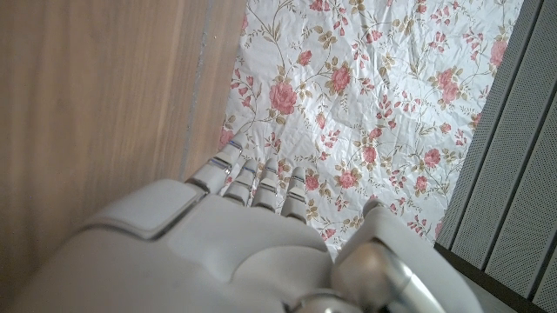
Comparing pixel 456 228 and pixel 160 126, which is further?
pixel 456 228

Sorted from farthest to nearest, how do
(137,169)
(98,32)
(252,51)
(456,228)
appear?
1. (456,228)
2. (252,51)
3. (137,169)
4. (98,32)

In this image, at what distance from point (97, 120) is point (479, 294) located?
1608mm

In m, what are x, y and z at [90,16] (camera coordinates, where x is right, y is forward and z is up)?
(-0.097, 0.097, 0.068)

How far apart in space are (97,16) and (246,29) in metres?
0.467

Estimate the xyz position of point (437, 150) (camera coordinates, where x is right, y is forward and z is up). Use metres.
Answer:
(0.514, 0.641, 0.038)

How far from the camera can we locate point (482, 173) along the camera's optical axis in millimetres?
1204

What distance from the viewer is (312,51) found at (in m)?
0.536

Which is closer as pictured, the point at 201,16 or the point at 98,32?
the point at 98,32

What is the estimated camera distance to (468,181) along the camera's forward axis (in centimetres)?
125.6

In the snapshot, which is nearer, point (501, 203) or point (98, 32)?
point (98, 32)

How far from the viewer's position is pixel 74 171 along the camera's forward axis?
0.354 feet

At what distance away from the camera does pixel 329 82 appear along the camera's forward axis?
1.826 ft

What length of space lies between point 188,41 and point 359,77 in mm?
491

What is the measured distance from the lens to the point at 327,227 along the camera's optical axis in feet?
2.080

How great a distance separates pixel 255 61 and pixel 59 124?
480mm

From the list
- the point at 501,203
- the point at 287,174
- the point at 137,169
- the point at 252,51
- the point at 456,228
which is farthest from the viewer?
the point at 456,228

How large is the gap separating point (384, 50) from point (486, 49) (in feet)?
1.139

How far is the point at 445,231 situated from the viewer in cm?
132.7

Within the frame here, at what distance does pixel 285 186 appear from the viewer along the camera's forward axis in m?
0.588

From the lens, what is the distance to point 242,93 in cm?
52.2

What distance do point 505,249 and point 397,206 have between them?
94.2 centimetres

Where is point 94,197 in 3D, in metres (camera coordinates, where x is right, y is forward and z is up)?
(-0.123, 0.126, -0.021)
